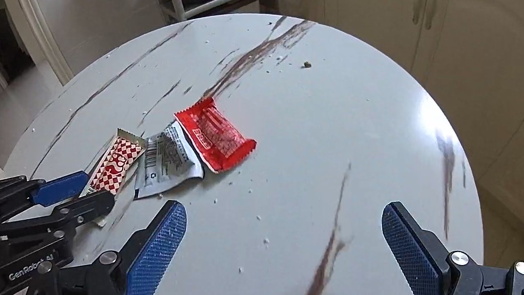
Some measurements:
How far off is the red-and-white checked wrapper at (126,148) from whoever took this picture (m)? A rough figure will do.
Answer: 0.19 metres from the camera.
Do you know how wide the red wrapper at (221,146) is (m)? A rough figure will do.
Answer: Somewhere near 0.03 metres.
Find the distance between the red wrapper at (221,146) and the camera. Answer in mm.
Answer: Around 184 millimetres.
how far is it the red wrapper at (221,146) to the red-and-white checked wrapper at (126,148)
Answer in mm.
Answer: Around 90 millimetres.
